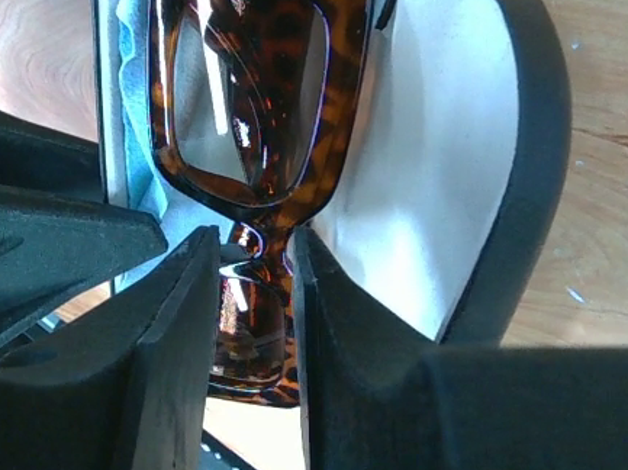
How far from the tips of my gripper is the case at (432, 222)?
(a) 2.6 in (b) 1.8 in
Answer:
b
